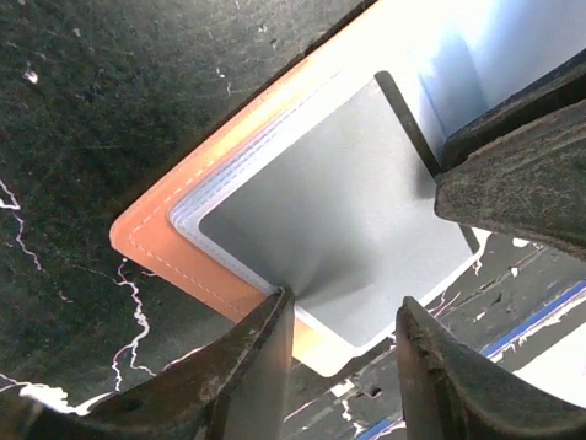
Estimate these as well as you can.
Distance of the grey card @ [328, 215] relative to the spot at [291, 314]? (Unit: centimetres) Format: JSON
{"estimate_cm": 2.7}

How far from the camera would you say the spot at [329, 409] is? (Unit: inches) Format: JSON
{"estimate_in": 9.2}

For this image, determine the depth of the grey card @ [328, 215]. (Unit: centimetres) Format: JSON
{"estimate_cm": 13.7}

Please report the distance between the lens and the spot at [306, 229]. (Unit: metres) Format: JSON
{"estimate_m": 0.137}

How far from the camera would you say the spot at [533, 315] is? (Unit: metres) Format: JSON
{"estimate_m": 0.278}

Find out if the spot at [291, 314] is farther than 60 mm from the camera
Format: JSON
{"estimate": true}

